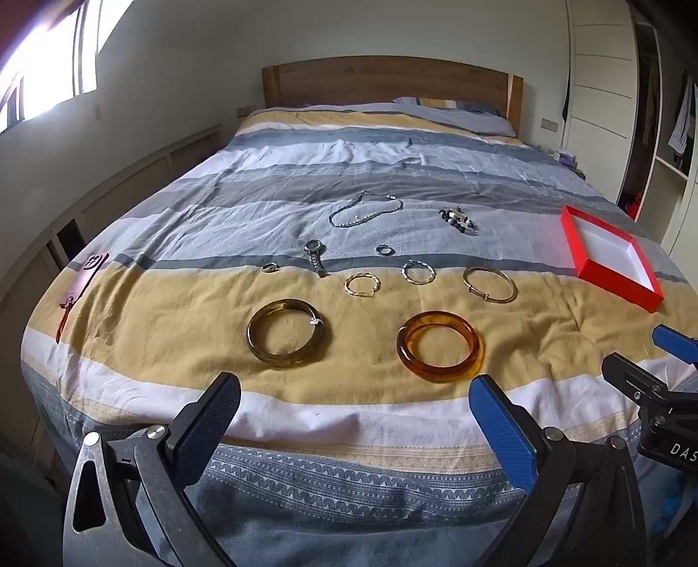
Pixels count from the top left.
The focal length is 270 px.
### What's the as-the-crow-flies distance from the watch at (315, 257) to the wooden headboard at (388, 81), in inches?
68.8 inches

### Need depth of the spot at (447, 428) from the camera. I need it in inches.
6.6 inches

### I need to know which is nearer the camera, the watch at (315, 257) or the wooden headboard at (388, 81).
The watch

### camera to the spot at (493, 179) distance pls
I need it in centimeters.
60.6 centimeters

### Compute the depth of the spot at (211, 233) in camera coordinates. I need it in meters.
0.403 meters

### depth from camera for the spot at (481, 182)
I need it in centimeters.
57.7 centimeters

